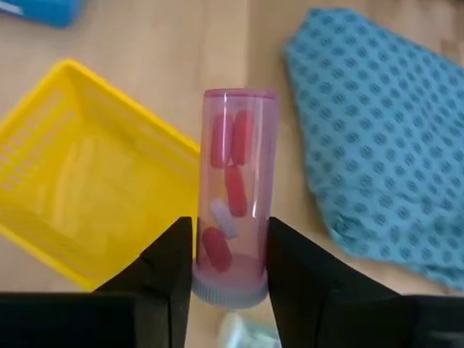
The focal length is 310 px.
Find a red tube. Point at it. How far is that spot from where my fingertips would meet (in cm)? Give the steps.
Where the fingertips would meet: at (221, 232), depth ≈ 11.0 cm
Red tube: at (235, 188), depth ≈ 8.3 cm
Forward = object depth − fingertip depth = 8.3 − 11.0 = -2.7 cm
Right of the fingertips ≈ 0.1 cm
Down from the fingertips ≈ -1.6 cm
Distance = √(forward² + right² + down²) = √((-2.7)² + 0.1² + (-1.6)²) = 3.1 cm
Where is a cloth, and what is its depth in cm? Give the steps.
Location: (398, 111)
Opposite edges: (391, 32), (391, 262)
Size in the image = 262 − 32 = 230 px
Actual size ≈ 20.8 cm
Distance from the camera = focal length × actual size ÷ size in the image = 310 × 20.8 ÷ 230 = 28.0 cm
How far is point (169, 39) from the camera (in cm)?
31.2
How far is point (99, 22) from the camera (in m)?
0.300
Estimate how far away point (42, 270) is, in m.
0.239
